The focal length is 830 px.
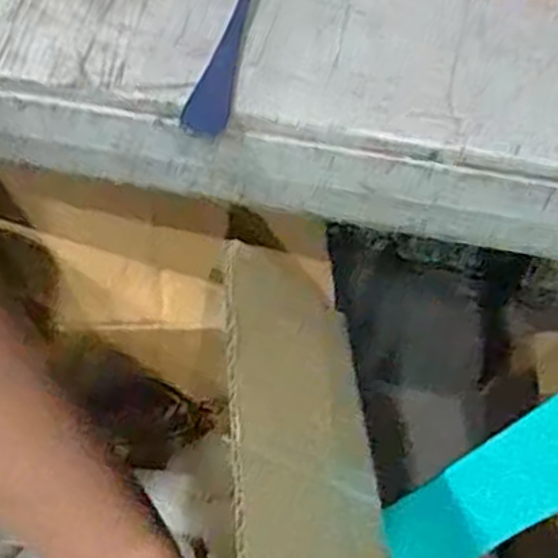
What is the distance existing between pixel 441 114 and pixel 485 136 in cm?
1.9

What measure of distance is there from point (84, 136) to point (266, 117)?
7.1 cm

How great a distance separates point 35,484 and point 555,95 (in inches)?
9.91

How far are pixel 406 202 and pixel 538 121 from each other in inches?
2.25

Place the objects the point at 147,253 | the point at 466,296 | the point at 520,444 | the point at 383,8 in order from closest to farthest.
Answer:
the point at 383,8, the point at 147,253, the point at 520,444, the point at 466,296

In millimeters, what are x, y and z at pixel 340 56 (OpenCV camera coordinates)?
(24, -88, 333)

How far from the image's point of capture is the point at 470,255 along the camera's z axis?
124.8 centimetres

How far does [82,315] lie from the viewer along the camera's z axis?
38.5 centimetres

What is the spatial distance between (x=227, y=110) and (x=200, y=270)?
105 millimetres

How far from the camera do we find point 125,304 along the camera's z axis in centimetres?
39.0

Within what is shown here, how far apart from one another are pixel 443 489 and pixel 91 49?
326mm

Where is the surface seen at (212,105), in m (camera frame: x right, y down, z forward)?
(-0.025, -0.065, 0.313)

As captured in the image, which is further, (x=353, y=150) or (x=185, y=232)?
(x=185, y=232)

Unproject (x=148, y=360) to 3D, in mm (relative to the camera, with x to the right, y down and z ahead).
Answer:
(-66, 41, 414)

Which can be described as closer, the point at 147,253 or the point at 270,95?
the point at 270,95

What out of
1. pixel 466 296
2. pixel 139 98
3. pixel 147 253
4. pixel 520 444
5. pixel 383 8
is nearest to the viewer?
pixel 139 98

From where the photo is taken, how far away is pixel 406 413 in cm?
106.6

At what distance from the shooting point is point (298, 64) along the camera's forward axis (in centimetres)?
32.7

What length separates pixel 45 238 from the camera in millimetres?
386

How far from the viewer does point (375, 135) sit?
1.026 ft

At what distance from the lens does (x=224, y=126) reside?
0.32 meters

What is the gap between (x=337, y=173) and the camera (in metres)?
0.32

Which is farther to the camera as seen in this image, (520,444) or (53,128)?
(520,444)
